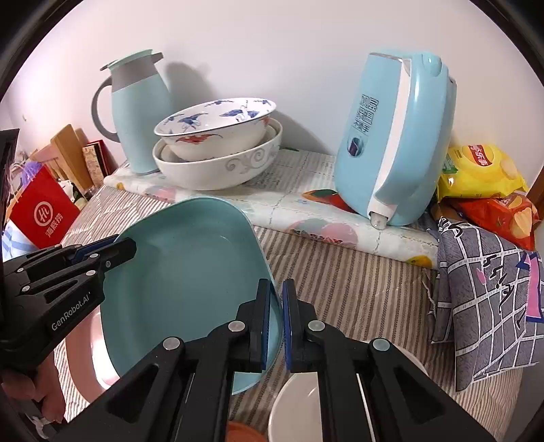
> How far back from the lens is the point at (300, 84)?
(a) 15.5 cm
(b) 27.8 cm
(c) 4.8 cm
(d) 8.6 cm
(b)
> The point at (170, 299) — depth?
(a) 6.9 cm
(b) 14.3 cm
(b)
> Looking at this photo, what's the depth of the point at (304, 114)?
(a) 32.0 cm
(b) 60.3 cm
(a)
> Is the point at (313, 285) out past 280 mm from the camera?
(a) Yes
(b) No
(b)
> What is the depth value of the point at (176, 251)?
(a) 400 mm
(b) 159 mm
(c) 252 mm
(b)
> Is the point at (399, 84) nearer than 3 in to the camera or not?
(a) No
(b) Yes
(a)
